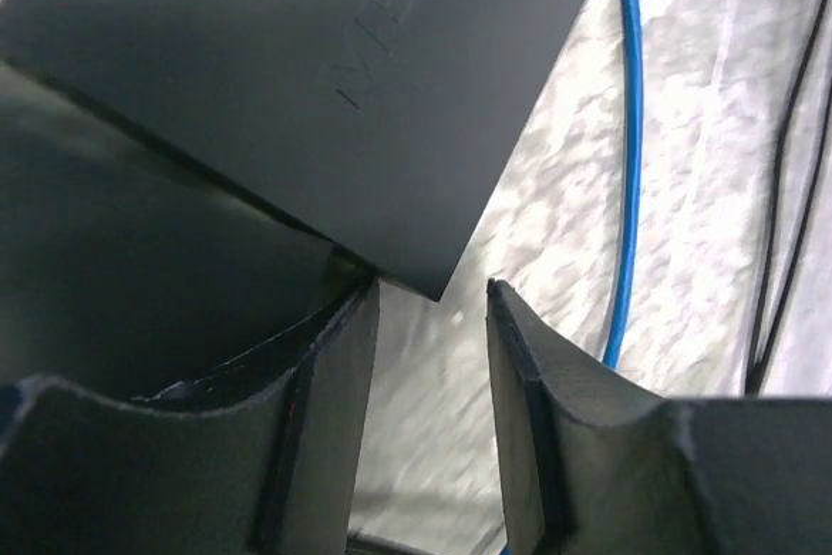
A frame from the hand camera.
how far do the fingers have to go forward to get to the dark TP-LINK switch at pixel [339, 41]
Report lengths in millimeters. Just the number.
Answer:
14
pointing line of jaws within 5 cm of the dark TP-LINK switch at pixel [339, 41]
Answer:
no
